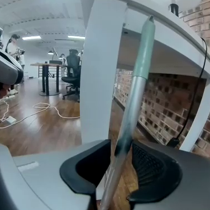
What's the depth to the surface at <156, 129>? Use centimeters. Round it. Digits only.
68

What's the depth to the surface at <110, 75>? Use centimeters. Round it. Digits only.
12

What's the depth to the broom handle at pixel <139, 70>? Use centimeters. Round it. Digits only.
9

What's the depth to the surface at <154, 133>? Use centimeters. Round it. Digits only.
71

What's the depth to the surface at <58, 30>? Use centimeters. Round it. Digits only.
345

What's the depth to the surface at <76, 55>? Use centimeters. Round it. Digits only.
220

